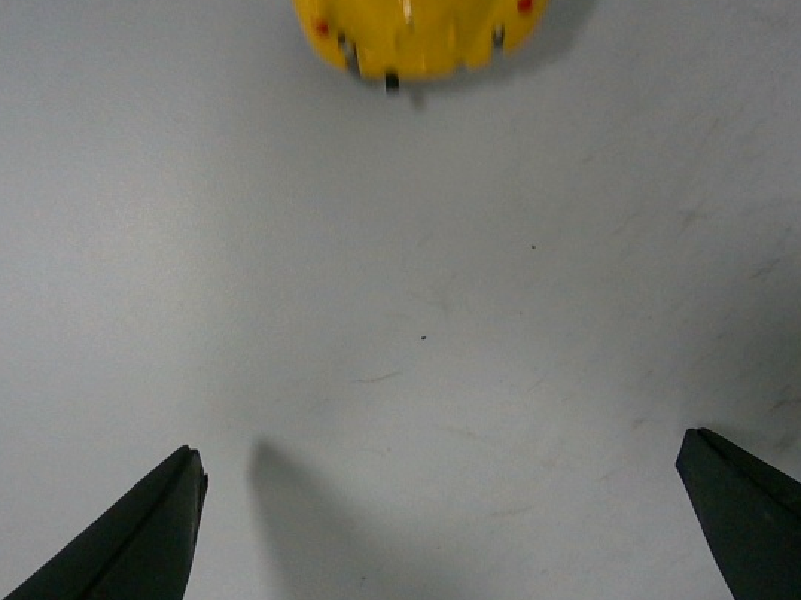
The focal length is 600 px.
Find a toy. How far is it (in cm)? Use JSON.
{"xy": [392, 20], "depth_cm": 8.1}
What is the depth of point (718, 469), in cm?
9.0
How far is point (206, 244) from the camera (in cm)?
10.6
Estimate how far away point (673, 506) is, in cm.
10.8
